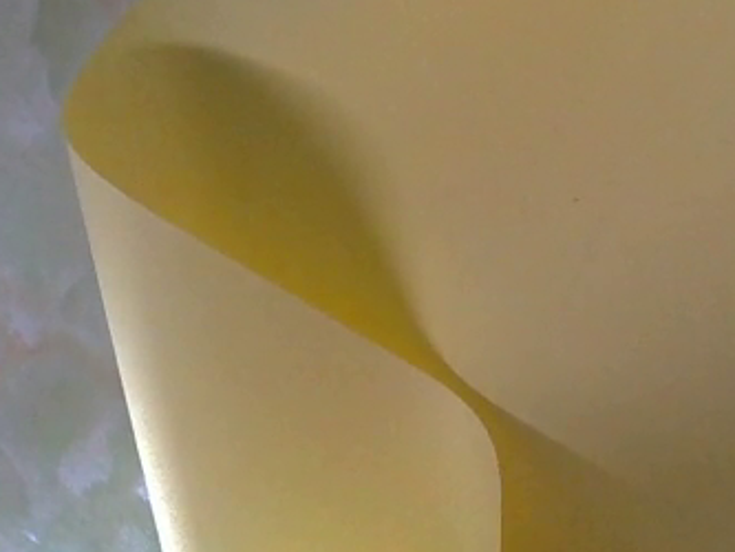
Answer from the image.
<question>Compare the depth of the spot at pixel <733, 76> and the spot at pixel <409, 396>; which is closer to the camera?</question>
<answer>the spot at pixel <733, 76></answer>
<question>Where along the depth axis is the spot at pixel <409, 343>, counting from the camera? A rough figure will do.</question>
<answer>about 4 inches</answer>
<question>How much further away from here is the spot at pixel <305, 436> than the spot at pixel <610, 78>? A rough figure will do.</question>
<answer>about 1 inch</answer>
<question>For this image, determine the depth of the spot at pixel <665, 153>. A rough figure will do.</question>
<answer>about 3 inches</answer>
<question>Distance, the spot at pixel <733, 76> to the spot at pixel <409, 396>? A rough figure will do.</question>
<answer>about 2 inches</answer>
<question>Range to the spot at pixel <435, 383>? A rough figure will do.</question>
<answer>about 4 inches</answer>
